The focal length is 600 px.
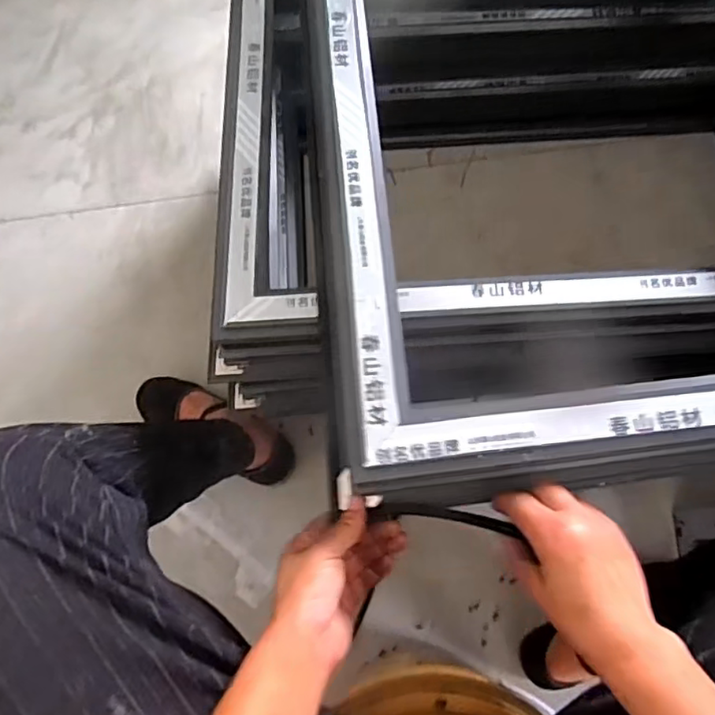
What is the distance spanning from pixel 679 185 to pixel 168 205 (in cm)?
90.5

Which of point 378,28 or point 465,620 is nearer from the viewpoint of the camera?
point 378,28

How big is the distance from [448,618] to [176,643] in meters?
0.505

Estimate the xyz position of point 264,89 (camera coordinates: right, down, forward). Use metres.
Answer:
(-0.101, -0.299, 0.651)

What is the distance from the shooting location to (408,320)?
581mm

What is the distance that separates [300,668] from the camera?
1.372 ft

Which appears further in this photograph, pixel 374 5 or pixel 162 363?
pixel 162 363

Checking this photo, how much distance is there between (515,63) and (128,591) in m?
0.847

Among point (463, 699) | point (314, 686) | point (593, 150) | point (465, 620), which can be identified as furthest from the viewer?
point (593, 150)

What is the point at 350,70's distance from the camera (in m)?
0.547

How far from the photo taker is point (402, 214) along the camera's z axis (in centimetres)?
105.9

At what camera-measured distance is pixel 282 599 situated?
0.445 m

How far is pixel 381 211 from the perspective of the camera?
1.664 ft

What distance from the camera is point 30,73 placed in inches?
45.98

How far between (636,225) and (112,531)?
0.905m

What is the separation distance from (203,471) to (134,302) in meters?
0.436

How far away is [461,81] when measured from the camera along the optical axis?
0.902 meters

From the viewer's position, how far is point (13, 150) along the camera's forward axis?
1124 millimetres

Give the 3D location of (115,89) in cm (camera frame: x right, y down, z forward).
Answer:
(-45.6, -51.6, 115.5)

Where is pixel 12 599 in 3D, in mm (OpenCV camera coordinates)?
(-214, 149, 425)

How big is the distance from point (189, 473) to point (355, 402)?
1.022 feet

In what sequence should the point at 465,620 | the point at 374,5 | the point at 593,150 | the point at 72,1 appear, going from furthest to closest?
the point at 72,1, the point at 593,150, the point at 465,620, the point at 374,5

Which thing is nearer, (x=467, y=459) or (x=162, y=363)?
(x=467, y=459)
